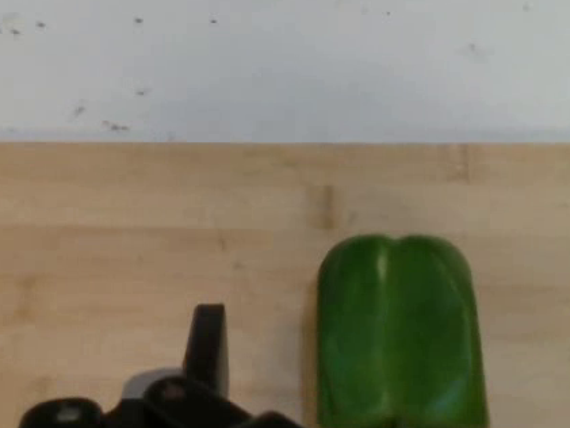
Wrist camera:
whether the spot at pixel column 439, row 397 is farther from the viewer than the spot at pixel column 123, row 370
no
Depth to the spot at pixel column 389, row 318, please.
303mm
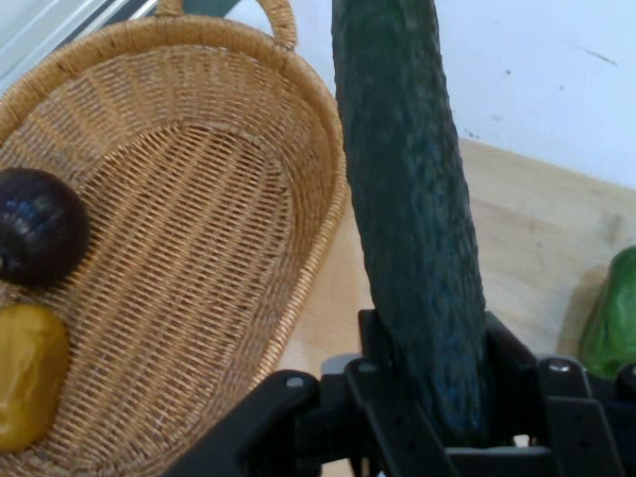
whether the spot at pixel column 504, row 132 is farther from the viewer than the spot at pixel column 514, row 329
yes
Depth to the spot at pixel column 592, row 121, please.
484mm
